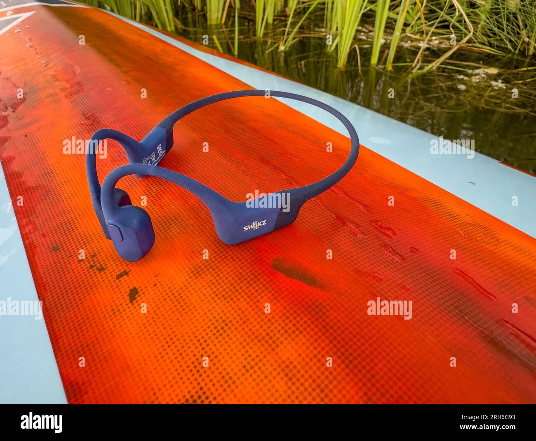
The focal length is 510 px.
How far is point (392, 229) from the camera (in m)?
0.317
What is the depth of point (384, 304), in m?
0.275
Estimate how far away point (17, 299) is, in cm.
29.1
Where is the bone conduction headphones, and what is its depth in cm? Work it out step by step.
Pixel: (221, 208)
Endpoints: (92, 197), (353, 163)
Size in pixels = √((353 - 92)² + (197 - 163)²) = 263 px
True size ≈ 14.5 cm
Depth = focal length · true size / size in pixels = 510 · 14.5 / 263 = 28.1 cm
